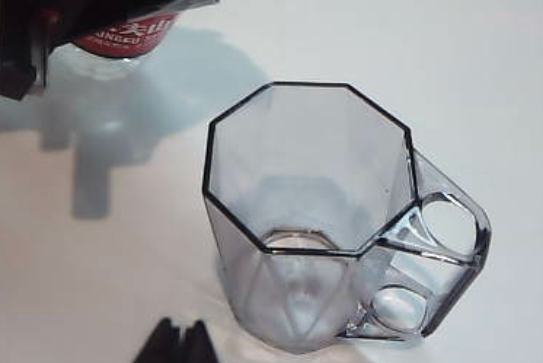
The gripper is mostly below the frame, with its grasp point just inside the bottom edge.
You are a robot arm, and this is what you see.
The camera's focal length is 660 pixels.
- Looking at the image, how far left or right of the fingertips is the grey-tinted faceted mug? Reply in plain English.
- 5.3cm to the right, more or less.
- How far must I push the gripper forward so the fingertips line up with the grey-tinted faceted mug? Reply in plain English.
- It's 17.8cm.
